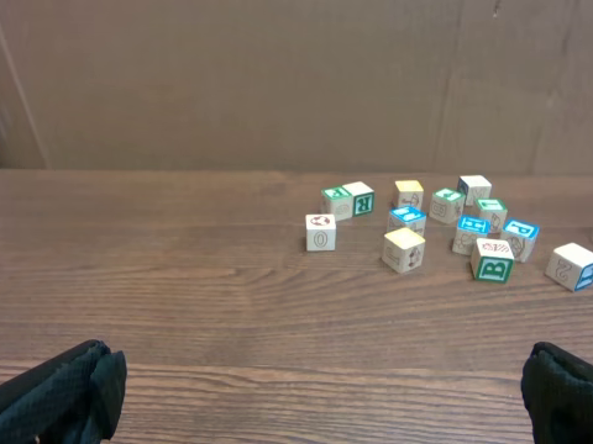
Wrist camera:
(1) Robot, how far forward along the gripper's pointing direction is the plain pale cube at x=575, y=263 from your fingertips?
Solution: Approximately 24 cm.
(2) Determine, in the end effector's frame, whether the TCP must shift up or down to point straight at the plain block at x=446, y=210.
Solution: Down.
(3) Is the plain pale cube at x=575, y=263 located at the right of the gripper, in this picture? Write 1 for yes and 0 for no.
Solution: 1
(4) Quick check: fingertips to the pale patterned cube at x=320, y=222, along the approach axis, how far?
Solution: Approximately 31 cm.
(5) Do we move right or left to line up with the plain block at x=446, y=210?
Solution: Right.
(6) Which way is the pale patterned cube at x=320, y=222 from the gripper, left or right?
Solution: Right.
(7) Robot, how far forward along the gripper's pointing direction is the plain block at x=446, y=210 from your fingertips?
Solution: Approximately 36 cm.
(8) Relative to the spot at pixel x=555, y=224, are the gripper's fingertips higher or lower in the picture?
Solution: Lower.
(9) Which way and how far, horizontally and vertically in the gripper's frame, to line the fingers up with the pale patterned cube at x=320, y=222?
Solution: Right: 1 cm, down: 11 cm.
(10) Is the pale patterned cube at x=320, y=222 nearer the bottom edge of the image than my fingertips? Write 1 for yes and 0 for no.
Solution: 0.
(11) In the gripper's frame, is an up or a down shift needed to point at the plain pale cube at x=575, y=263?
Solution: Down.
